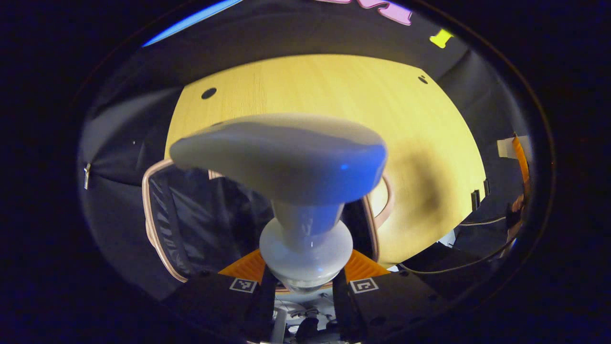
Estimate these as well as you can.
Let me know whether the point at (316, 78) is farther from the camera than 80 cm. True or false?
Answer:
False
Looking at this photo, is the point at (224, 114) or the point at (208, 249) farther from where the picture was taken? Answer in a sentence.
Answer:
The point at (224, 114) is deeper.
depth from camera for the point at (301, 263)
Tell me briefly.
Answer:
Somewhere near 7.2 cm.
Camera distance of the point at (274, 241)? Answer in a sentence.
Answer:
It's 8.2 cm away.
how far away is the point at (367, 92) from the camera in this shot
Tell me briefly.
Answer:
37.7 cm, roughly.
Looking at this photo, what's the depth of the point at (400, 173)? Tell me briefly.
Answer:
Depth: 30.8 cm.
